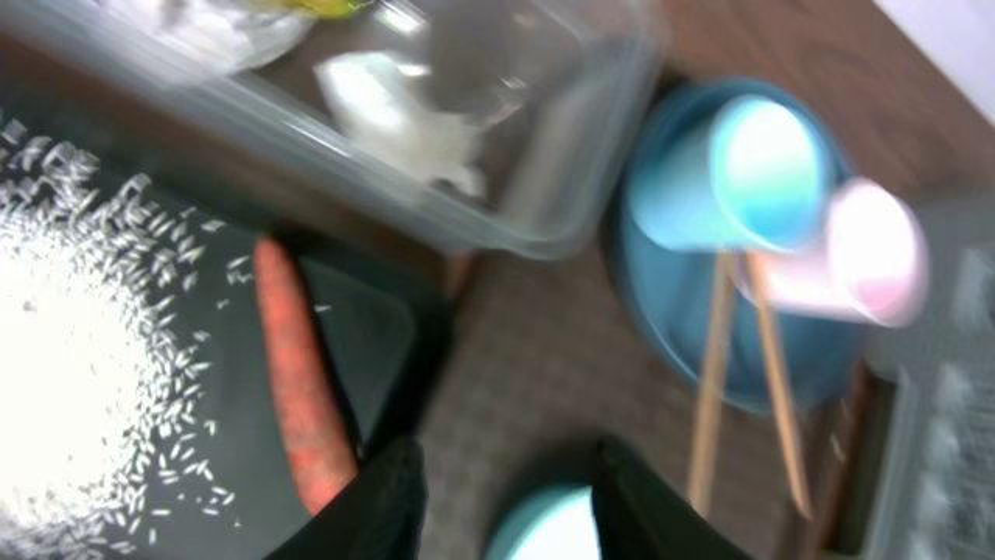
In the photo, is the orange carrot right or left of the pink cup at pixel (855, 279)?
Options: right | left
Answer: left
Across the image, toward the blue plate at pixel (661, 277), which way does the pink cup at pixel (855, 279) need to go? Left or right?
Options: left | right
Answer: left
To be placed on the pink cup at pixel (855, 279), does the light-blue cup at pixel (765, 164) have to go down or up in the frame?
Options: up | down
Answer: down
The light-blue cup at pixel (765, 164) stays where it is. Does the orange carrot need to be moved left or right to reach it?
Options: left | right
Answer: right
